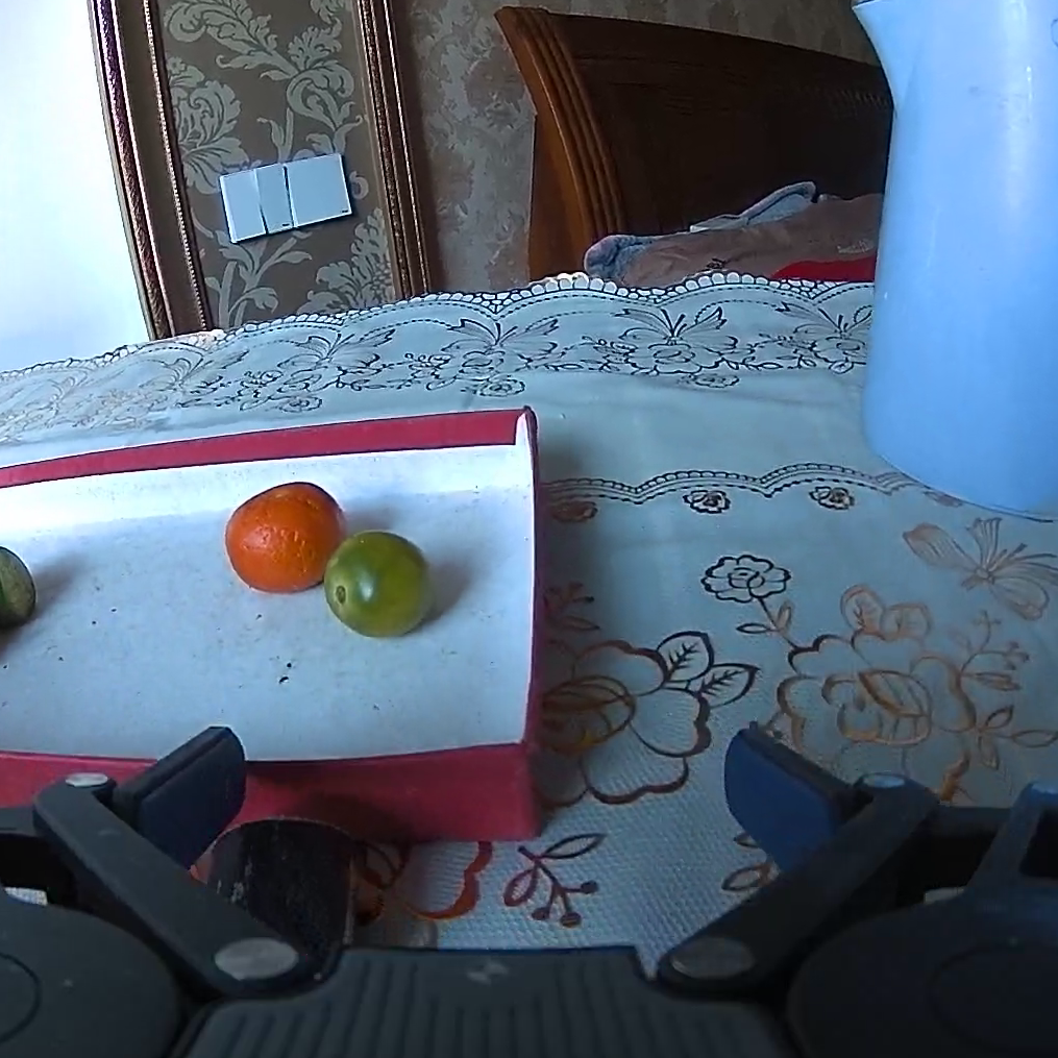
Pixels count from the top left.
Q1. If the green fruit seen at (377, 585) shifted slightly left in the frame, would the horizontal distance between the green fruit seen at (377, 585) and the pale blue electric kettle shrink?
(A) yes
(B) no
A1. (B)

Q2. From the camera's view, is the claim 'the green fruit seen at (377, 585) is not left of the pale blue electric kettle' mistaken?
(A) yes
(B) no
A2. (A)

